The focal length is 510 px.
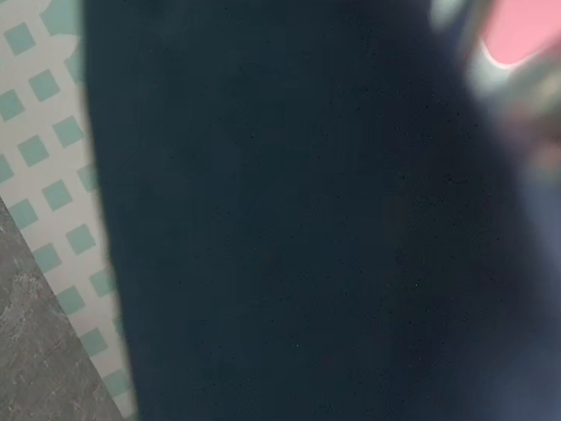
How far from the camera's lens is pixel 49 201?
0.68 meters

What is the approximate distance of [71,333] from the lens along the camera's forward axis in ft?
2.10

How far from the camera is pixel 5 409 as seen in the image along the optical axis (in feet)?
1.55

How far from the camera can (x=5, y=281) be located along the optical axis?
562 mm

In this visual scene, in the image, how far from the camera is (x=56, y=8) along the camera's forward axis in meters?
0.66

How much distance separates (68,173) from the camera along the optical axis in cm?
67.8
